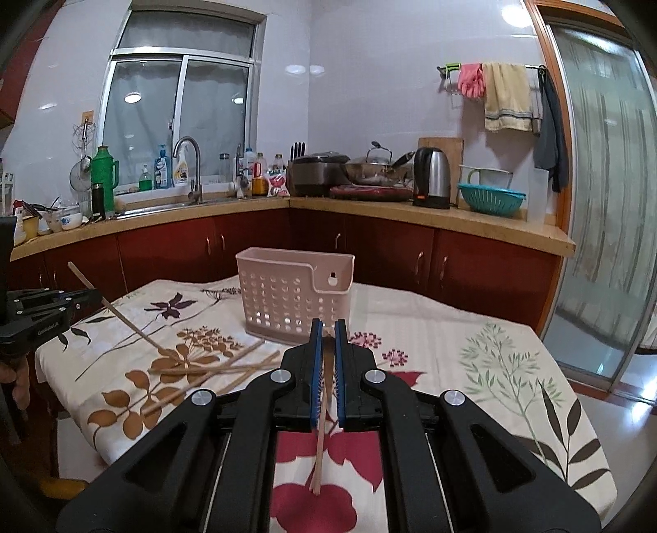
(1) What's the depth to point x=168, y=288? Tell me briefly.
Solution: Point x=168, y=288 has a depth from the camera of 0.599 m.
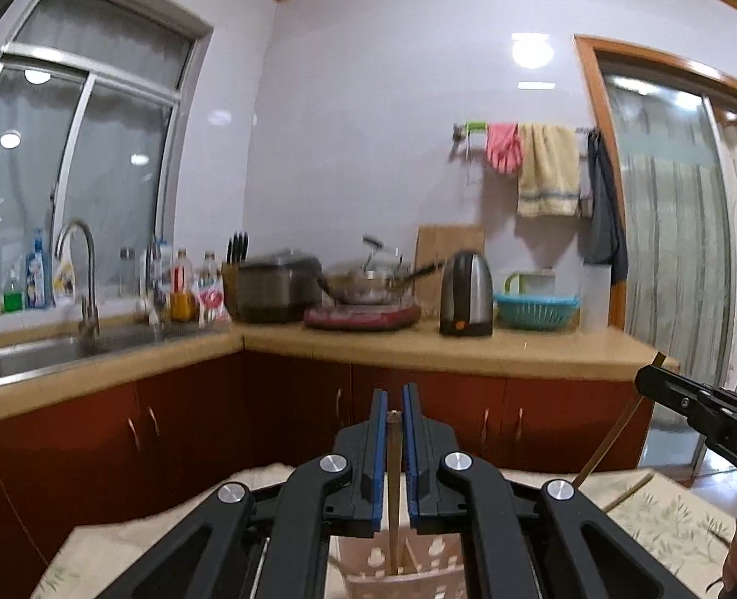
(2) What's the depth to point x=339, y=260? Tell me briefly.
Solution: Point x=339, y=260 has a depth from the camera of 1.408 m.
